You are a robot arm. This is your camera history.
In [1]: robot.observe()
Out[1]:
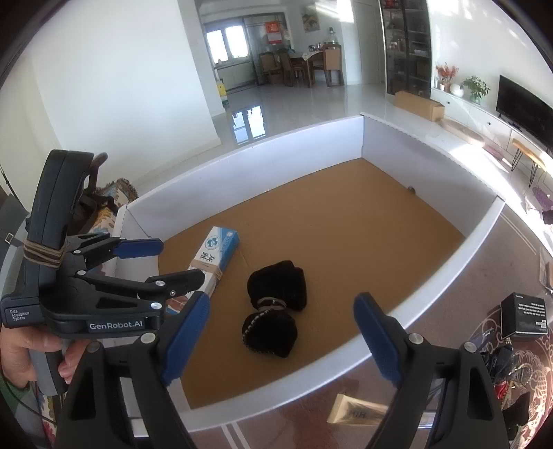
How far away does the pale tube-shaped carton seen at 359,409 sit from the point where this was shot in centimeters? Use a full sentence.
The camera is separated from the pale tube-shaped carton seen at 359,409 by 14.6 cm.
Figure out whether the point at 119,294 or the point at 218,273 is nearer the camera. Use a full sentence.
In this photo, of the point at 218,273 and the point at 119,294, the one closer to the camera is the point at 119,294.
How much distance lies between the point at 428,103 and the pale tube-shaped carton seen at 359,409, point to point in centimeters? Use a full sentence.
From the point at 428,103 to the pale tube-shaped carton seen at 359,409 it is 280.8 cm.
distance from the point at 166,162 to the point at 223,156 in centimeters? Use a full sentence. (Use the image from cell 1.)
Between the point at 166,162 and the point at 223,156, the distance is 176.8 cm.
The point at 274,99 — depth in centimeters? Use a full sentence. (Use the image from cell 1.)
Looking through the camera, the point at 274,99 is about 289.0 cm away.
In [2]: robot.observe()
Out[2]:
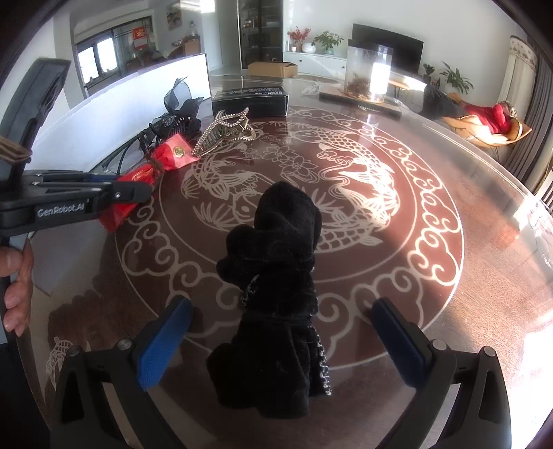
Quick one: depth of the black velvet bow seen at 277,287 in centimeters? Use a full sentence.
From the lens, the black velvet bow seen at 277,287 is about 9.0 cm away.
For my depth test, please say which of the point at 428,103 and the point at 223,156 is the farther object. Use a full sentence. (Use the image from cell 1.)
Of the point at 428,103 and the point at 223,156, the more distant from the viewpoint is the point at 428,103.
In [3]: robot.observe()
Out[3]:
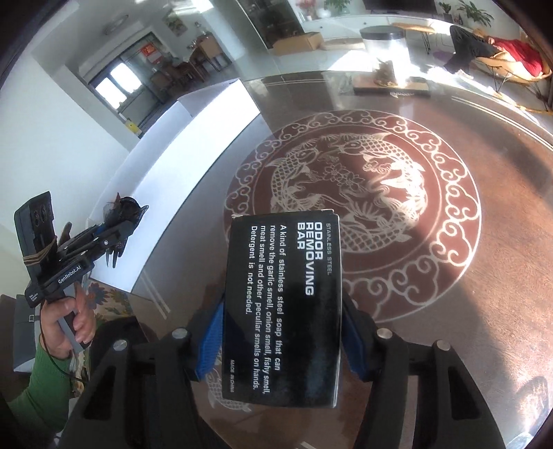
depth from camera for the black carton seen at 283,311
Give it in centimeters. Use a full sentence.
The z-distance from the camera to the black carton seen at 283,311 is 10.0 cm.
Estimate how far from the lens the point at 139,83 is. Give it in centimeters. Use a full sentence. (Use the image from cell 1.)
From the lens, the point at 139,83 is about 107.7 cm away.
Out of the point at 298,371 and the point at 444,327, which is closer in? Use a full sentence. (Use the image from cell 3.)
Between the point at 444,327 and the point at 298,371, the nearer to the camera turns out to be the point at 298,371.
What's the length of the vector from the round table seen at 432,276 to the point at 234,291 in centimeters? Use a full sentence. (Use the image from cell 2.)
The direct distance between the round table seen at 432,276 and the point at 234,291 works out to 13.7 cm.
